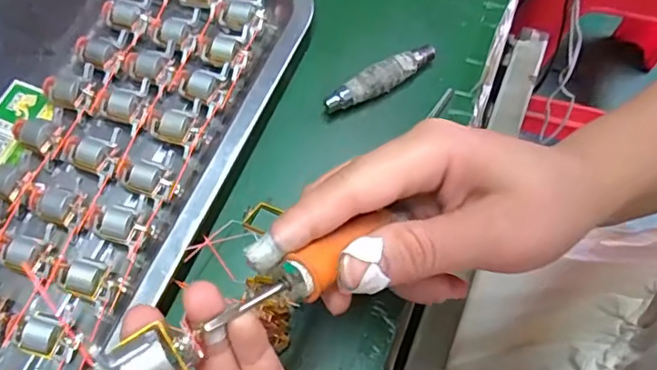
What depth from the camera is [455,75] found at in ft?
1.07

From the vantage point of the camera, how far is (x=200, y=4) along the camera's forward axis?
0.34m

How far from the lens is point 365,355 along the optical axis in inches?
10.14

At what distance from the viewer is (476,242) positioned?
189mm

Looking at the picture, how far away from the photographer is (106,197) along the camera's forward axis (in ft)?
0.94

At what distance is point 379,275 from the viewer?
0.19 meters

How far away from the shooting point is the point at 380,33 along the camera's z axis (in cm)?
33.9

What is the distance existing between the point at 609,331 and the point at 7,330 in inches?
13.87

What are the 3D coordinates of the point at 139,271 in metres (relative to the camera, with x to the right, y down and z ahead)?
(-0.099, 0.045, 0.276)

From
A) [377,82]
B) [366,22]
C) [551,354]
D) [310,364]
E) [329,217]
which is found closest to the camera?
[329,217]

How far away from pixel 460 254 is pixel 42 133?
22.6 centimetres

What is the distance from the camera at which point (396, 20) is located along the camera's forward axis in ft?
1.12

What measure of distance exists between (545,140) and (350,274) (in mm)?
994

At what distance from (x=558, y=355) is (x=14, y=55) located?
0.40 metres

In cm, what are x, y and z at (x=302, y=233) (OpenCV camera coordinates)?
(-0.9, 1.6, 18.5)

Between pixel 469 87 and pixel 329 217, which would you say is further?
pixel 469 87

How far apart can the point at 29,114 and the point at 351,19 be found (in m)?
0.20

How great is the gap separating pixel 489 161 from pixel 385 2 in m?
0.19

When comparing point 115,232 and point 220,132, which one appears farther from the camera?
point 220,132

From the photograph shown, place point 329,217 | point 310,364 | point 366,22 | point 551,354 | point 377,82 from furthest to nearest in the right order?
point 551,354 > point 366,22 > point 377,82 > point 310,364 > point 329,217

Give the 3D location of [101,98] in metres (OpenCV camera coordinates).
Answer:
(-0.130, -0.049, 0.299)

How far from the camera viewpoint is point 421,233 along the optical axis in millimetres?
190

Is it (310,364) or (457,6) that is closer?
(310,364)
